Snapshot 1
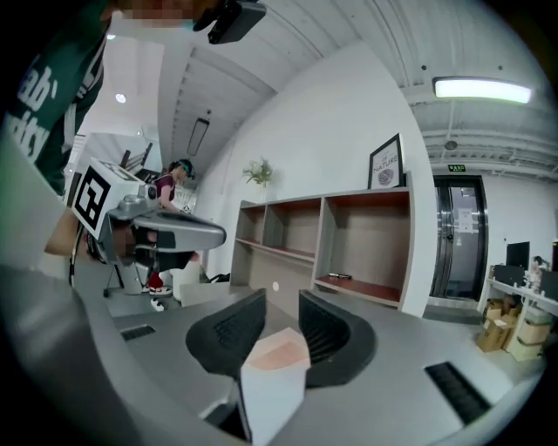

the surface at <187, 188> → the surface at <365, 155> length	235.5 inches
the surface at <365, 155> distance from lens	17.7 inches
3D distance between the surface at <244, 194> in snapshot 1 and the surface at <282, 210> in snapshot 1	23.7 inches
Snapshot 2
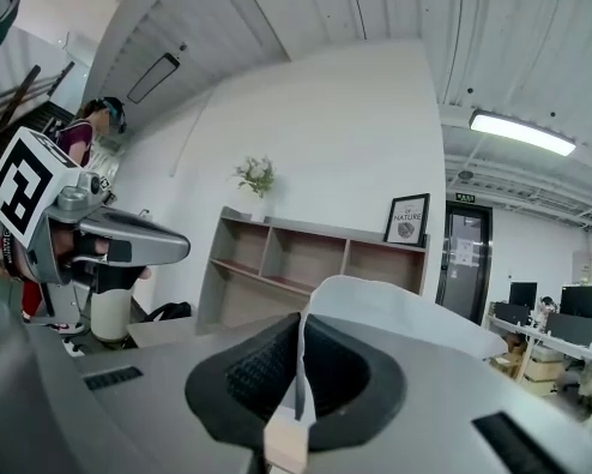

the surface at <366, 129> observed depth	30.7 inches
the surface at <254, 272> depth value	30.0 inches
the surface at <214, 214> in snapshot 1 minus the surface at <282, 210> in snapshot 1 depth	43.4 inches
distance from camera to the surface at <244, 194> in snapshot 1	45.8 inches
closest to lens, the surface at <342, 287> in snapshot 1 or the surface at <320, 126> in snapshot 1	the surface at <342, 287> in snapshot 1
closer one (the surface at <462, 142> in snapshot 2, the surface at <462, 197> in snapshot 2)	the surface at <462, 142> in snapshot 2
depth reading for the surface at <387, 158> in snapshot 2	28.2 inches
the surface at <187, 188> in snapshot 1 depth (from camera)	180.6 inches
